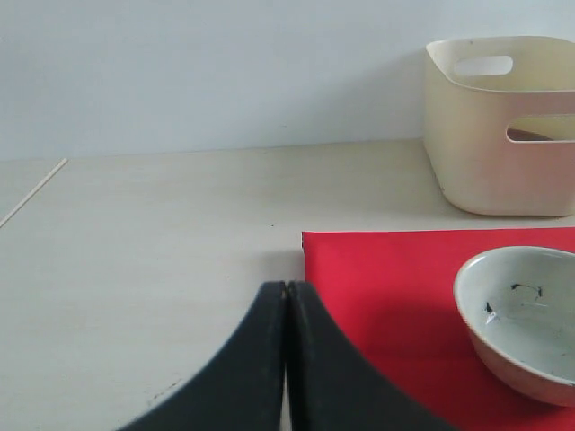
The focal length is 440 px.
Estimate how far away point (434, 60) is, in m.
0.515
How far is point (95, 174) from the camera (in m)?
0.647
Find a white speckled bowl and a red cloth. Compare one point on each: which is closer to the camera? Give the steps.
White speckled bowl: pixel (521, 314), depth ≈ 34.0 cm
Red cloth: pixel (377, 287), depth ≈ 37.9 cm
Comparison: 34.0 < 37.9
Closer: white speckled bowl
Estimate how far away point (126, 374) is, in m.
0.338
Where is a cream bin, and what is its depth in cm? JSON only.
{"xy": [494, 135], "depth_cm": 42.5}
